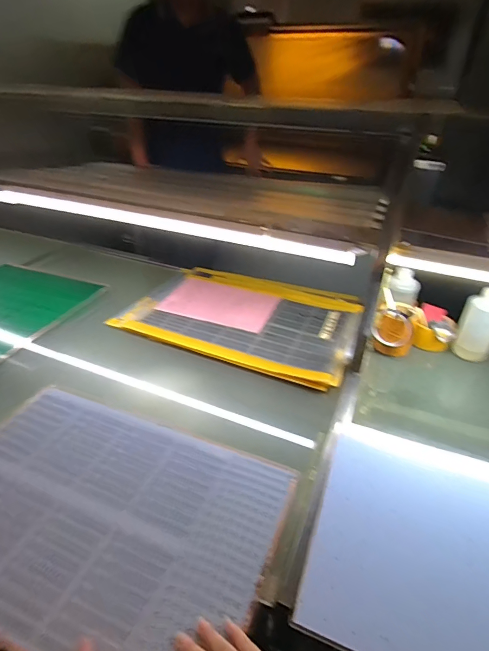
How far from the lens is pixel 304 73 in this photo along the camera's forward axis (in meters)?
1.902

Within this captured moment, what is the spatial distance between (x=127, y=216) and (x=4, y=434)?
0.762 m

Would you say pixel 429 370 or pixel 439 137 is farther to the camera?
pixel 439 137

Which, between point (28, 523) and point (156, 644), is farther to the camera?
point (28, 523)

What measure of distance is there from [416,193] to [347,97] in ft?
2.067

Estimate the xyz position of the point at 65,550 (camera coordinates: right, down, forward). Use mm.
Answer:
(-237, 299, 503)

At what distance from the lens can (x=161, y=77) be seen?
158.0 cm

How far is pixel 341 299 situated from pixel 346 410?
1.305 feet

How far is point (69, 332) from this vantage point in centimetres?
114.3

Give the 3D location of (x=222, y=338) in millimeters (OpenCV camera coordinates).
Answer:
(-55, 32, 919)

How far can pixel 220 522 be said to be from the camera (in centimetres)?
54.5

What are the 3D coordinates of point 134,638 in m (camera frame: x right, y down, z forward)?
(-0.123, 0.349, 0.422)

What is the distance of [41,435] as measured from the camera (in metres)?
0.666

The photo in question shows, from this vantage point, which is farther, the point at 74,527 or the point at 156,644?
the point at 74,527

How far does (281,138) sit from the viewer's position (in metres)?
1.660

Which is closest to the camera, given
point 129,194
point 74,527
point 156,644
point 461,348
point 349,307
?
point 156,644

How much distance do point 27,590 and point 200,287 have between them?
78.7cm

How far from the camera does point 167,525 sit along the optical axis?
535 millimetres

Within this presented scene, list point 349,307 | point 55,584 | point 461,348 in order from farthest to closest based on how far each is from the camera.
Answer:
1. point 349,307
2. point 461,348
3. point 55,584

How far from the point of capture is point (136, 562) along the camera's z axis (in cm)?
49.1

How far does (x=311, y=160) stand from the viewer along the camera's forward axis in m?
1.637

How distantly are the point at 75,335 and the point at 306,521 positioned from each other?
885 mm
